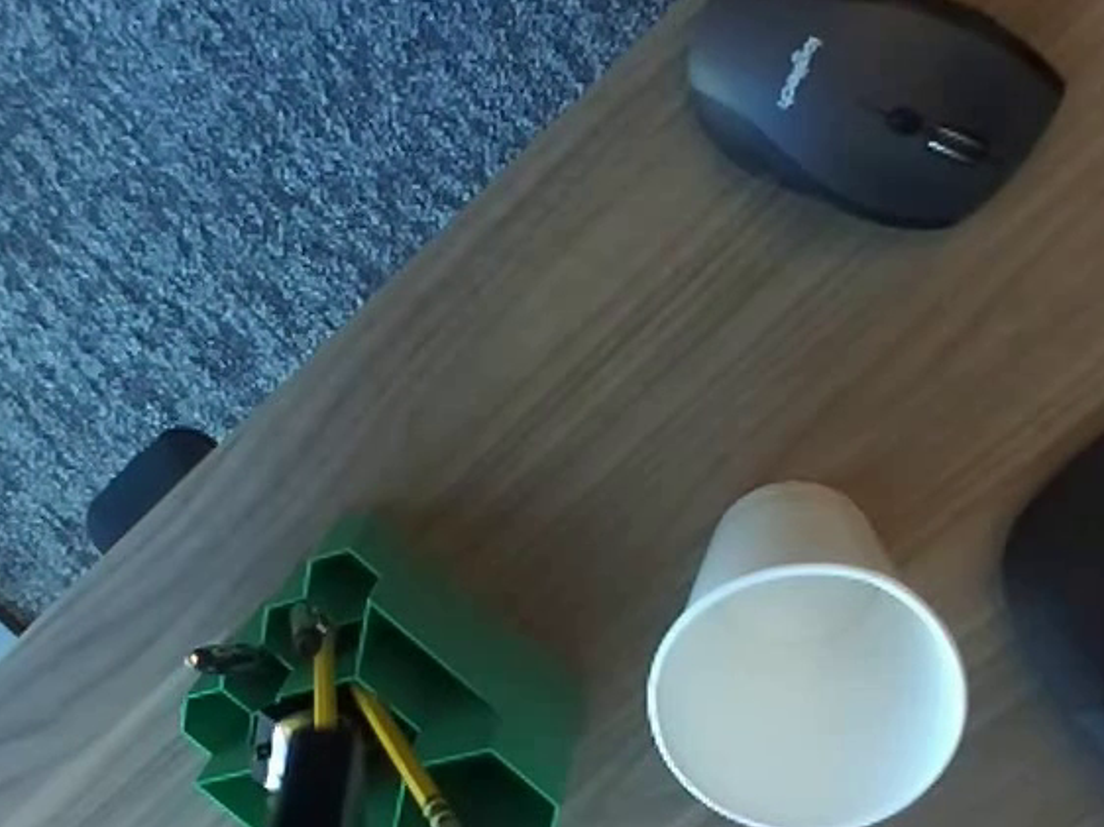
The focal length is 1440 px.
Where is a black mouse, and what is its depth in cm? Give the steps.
Location: (873, 97)
Edge pixels: (705, 6), (1020, 163)
Size in pixels = √((1020 - 705)² + (163 - 6)²) = 352 px
Real size ≈ 10.2 cm
Depth = focal length · real size / size in pixels = 1440 · 10.2 / 352 = 41.7 cm
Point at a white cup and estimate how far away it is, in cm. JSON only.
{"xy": [804, 696], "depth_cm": 46.8}
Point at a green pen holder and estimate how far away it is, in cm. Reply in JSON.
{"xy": [480, 696], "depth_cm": 48.3}
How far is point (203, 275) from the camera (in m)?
1.24
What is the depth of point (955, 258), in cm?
45.2
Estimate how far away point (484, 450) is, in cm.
50.4
